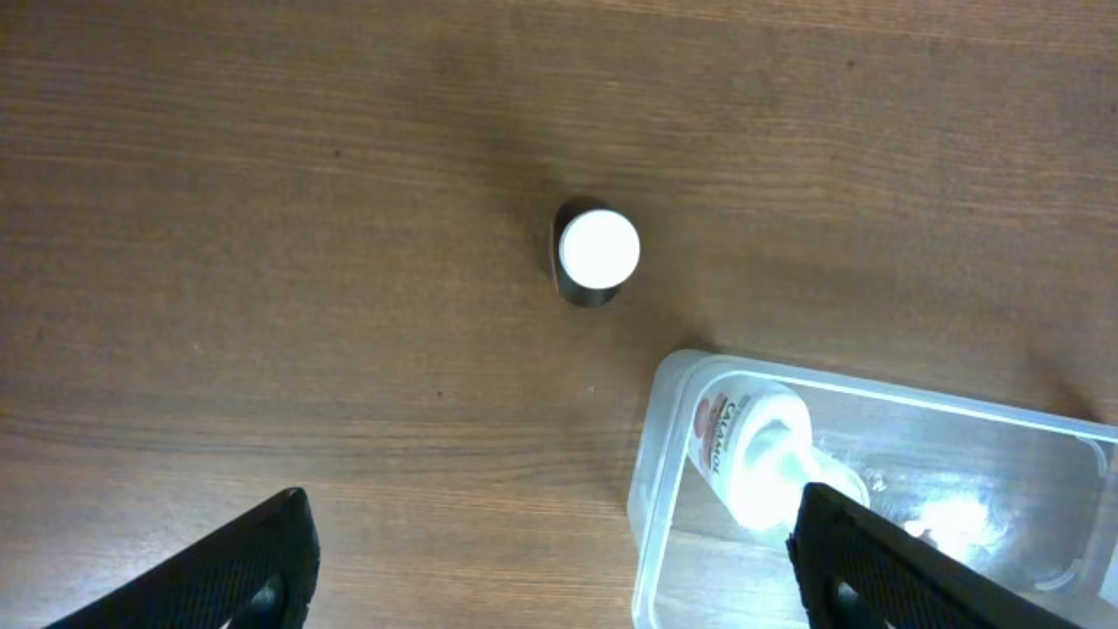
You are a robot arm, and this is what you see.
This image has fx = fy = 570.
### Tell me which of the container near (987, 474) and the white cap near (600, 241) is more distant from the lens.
The container

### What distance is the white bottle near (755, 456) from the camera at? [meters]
Approx. 0.230 m

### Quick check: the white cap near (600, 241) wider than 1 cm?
Yes

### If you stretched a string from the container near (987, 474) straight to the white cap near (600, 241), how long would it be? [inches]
Approx. 12.2 in

